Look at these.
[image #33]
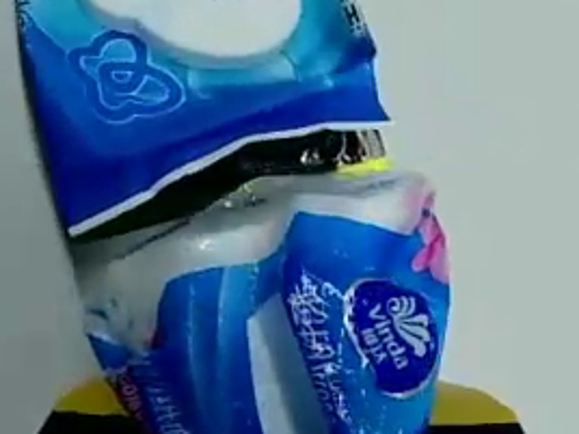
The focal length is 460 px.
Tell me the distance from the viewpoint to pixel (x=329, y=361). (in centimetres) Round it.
7 centimeters.
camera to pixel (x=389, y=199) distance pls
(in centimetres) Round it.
9 centimeters.
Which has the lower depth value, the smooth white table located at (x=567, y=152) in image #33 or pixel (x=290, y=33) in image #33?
Pixel (x=290, y=33) in image #33.
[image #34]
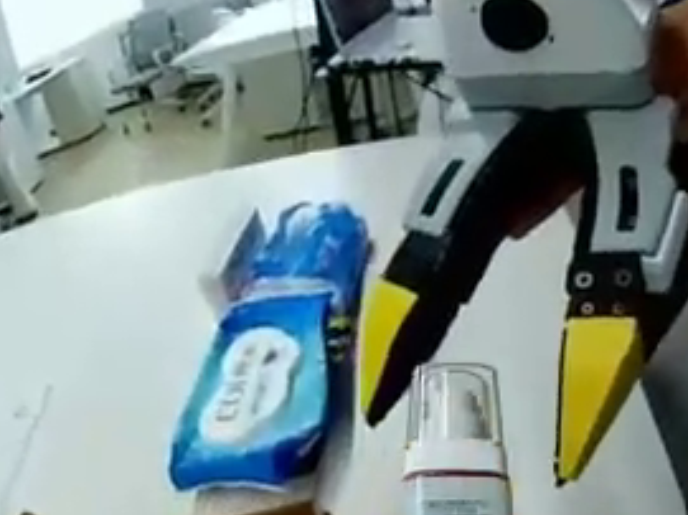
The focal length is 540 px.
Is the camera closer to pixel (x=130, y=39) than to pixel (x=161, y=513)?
Nope.
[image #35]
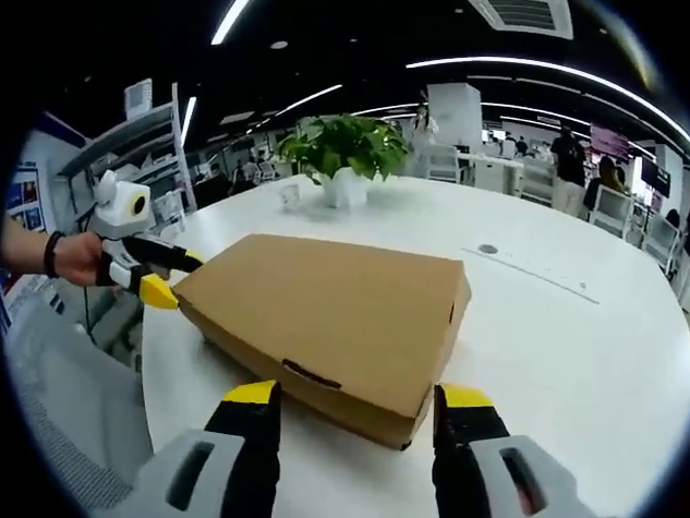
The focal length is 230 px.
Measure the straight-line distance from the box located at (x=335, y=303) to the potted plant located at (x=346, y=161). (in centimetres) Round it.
52 centimeters.
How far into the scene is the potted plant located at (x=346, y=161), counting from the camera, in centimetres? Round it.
59 centimeters.
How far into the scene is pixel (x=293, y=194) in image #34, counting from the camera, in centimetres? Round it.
72 centimeters.
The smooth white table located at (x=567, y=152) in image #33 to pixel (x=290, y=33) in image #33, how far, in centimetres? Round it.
15 centimeters.
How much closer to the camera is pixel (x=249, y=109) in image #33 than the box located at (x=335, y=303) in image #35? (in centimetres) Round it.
4 centimeters.
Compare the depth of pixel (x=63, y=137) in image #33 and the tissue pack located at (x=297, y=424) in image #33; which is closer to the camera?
The tissue pack located at (x=297, y=424) in image #33.
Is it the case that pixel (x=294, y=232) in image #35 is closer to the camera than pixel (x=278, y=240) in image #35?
Nope.
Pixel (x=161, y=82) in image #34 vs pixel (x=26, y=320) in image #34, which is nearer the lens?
Pixel (x=26, y=320) in image #34.
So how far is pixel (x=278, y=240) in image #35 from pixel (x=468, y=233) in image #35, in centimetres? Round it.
39 centimeters.
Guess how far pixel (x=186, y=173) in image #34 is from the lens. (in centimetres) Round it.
300 centimeters.
